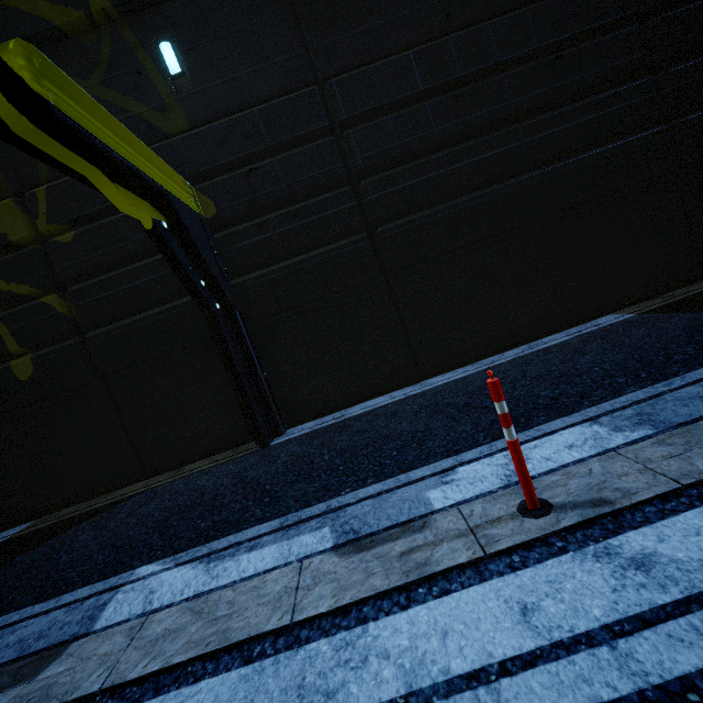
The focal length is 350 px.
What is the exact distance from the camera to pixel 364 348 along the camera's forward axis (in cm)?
708

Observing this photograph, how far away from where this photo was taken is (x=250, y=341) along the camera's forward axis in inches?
261

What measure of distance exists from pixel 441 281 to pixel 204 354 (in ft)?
16.2

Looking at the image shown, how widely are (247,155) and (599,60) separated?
6739 mm

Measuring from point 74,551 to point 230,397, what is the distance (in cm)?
326

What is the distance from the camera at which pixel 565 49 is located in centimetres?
655

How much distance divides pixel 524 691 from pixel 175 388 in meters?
7.12

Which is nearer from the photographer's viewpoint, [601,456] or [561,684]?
[561,684]

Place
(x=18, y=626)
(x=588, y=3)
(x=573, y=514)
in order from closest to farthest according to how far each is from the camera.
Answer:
(x=573, y=514) < (x=18, y=626) < (x=588, y=3)

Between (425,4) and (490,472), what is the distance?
27.3 ft

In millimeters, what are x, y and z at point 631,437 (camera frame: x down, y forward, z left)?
(692, 2822, -2245)

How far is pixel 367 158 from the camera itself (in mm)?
6574

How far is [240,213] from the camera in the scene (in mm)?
6633

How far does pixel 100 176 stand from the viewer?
4.02 metres

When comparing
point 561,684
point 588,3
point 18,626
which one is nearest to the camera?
point 561,684

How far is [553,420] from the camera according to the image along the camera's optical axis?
3506 mm

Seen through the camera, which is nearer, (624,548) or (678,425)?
(624,548)

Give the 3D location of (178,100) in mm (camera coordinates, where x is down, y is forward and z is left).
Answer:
(-4739, 6637, 3267)

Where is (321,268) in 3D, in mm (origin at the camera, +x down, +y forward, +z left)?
(-1587, 6727, 578)

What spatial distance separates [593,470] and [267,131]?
7142 mm

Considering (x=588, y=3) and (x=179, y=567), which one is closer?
(x=179, y=567)

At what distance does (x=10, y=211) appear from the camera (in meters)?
6.54

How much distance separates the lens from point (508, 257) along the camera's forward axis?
6980mm
